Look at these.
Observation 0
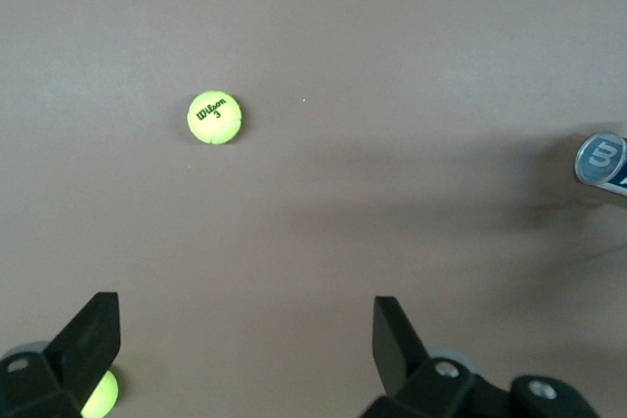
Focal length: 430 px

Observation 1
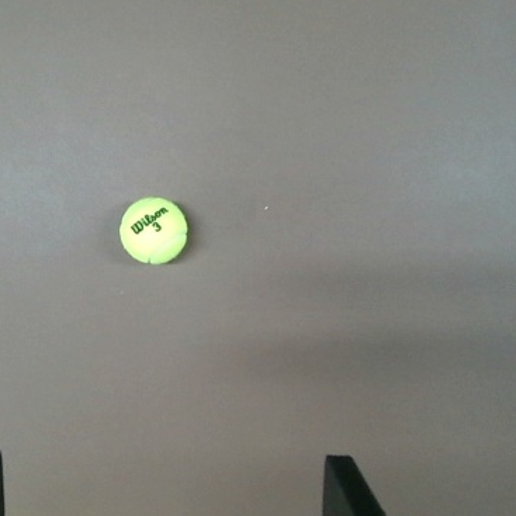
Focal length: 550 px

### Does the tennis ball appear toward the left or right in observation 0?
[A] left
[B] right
A

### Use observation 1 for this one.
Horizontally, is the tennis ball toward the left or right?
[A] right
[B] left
B

